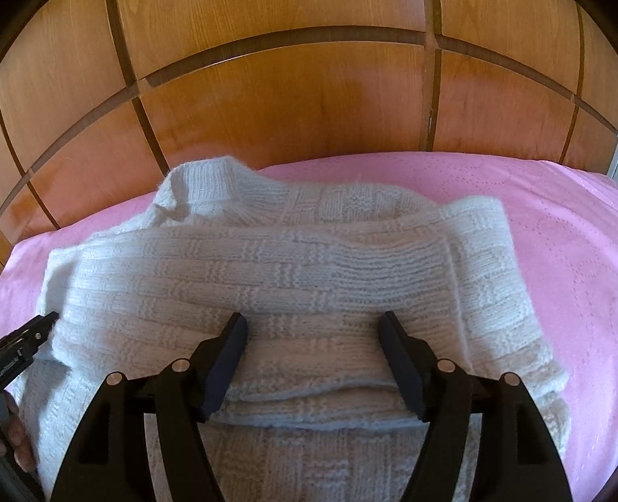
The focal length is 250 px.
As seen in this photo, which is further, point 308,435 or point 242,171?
point 242,171

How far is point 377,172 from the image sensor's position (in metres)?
0.25

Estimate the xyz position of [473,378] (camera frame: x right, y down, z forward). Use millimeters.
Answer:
(59, 45, 65)

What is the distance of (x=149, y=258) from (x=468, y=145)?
0.44 m

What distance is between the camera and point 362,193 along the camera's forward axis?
0.18m

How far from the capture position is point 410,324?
0.11m

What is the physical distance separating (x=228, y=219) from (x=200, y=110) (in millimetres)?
194

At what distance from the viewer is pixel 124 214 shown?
27.4cm

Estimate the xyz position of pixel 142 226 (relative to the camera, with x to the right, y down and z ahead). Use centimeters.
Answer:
(-15.4, -2.4, 19.0)

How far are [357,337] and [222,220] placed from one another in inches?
5.42

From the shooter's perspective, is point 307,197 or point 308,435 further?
point 307,197

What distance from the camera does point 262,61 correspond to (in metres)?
0.23

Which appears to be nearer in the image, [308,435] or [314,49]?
[308,435]

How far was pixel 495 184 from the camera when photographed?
0.725 feet

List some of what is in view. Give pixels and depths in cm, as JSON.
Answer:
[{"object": "wooden headboard", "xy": [311, 110], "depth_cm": 27.9}]

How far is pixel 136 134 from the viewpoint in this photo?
263mm

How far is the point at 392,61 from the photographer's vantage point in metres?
0.23

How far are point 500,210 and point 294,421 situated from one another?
0.17 meters
